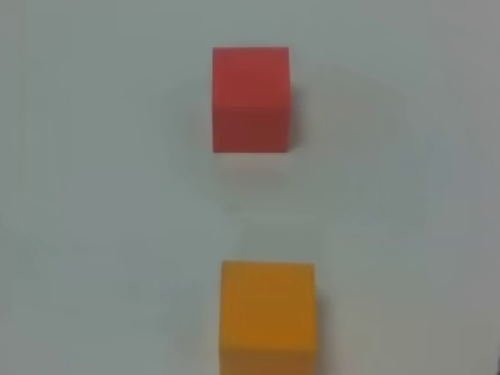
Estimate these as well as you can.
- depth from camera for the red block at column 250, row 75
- about 43 centimeters
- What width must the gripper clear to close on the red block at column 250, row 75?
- about 4 centimeters
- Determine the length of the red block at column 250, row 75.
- about 5 centimeters
